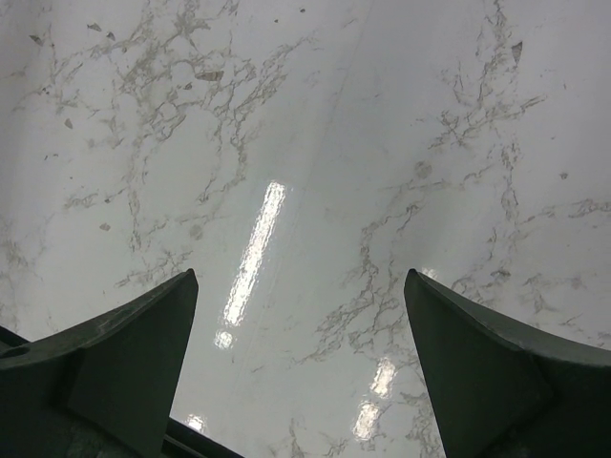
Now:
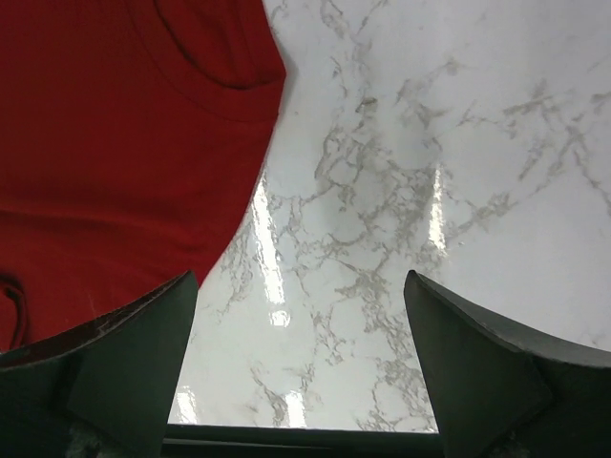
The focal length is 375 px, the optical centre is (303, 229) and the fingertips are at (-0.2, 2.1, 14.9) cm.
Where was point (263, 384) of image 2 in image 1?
[295, 436]
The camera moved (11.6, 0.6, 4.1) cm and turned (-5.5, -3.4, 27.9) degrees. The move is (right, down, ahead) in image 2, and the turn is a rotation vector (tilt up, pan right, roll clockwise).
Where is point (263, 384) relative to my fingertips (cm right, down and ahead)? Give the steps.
Same point in image 1: (295, 436)
Lens distortion: small
Corrected for the turn = (295, 436) rotated by (5.5, 3.4, -27.9) degrees = (402, 370)
Disparity in x = 402 - 263 = 139 px
Pixels from centre = 402 - 303 = 99 px
Depth = (focal length * move right - pixels from centre * move ahead) / disparity = (375 * 11.6 - 99 * 4.1) / 139 = (4350 - 405.9) / 139 = 3944.1 / 139 = 28.4 cm
Right of the camera = (x - centre x) * depth / focal length = (263 - 303) * 28.4 / 375 = -3.0 cm
Down from the camera = (y - centre y) * depth / focal length = (384 - 229) * 28.4 / 375 = 11.7 cm
From the fingertips = (right, down, depth) - fingertips = (-3.0, 11.7, 28.4) - (-0.2, 2.1, 14.9) = (-2.8, 9.6, 13.5) cm
If I closed now, would that point be between the fingertips? no
